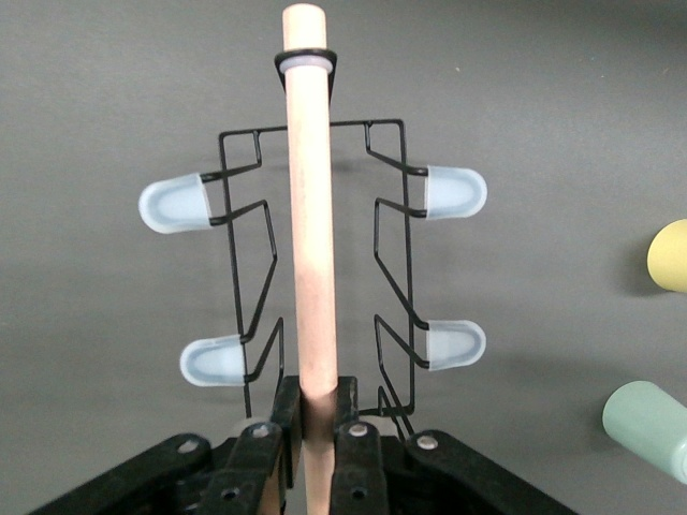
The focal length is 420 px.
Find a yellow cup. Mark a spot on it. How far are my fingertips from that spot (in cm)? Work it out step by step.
Where the fingertips would meet: pixel (320, 419), depth ≈ 16.4 cm
Yellow cup: pixel (667, 260), depth ≈ 40.3 cm
Ahead = object depth − fingertip depth = 40.3 − 16.4 = 23.9 cm
Right of the fingertips ≈ 32.4 cm
Down from the fingertips ≈ -6.4 cm
Straight-line distance = √(ahead² + right² + down²) = √(23.9² + 32.4² + (-6.4)²) = 40.8 cm
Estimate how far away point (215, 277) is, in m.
0.392
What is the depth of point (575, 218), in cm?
41.5
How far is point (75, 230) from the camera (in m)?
0.372
